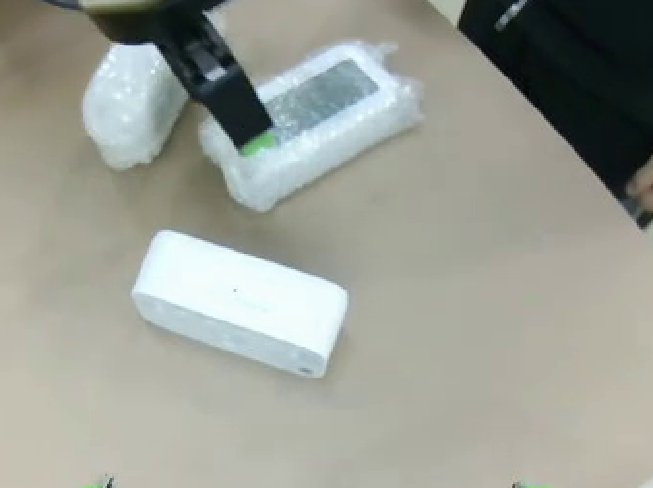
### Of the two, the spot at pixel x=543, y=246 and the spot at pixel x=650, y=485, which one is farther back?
the spot at pixel x=543, y=246

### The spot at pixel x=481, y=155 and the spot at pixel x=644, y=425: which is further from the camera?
the spot at pixel x=481, y=155

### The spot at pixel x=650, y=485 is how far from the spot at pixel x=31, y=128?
544 mm

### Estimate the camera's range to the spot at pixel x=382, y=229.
544 mm

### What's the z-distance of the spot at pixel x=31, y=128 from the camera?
567 mm

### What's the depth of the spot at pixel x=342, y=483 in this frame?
450 mm

